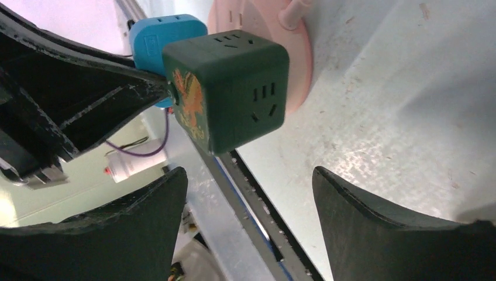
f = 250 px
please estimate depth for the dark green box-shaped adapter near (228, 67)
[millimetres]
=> 125 millimetres.
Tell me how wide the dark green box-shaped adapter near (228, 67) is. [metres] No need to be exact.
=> 0.07 metres.
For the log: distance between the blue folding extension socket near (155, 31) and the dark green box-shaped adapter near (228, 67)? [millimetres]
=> 75 millimetres.
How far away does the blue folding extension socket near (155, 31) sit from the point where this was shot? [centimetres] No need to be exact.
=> 17 centimetres.
